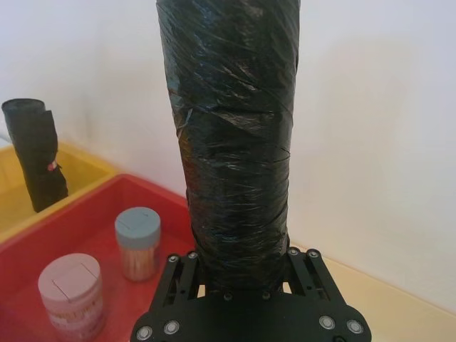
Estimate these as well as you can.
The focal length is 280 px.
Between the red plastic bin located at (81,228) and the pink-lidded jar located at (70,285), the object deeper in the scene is the red plastic bin.
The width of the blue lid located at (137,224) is 4.7 cm.
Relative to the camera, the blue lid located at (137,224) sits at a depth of 31.4 cm.
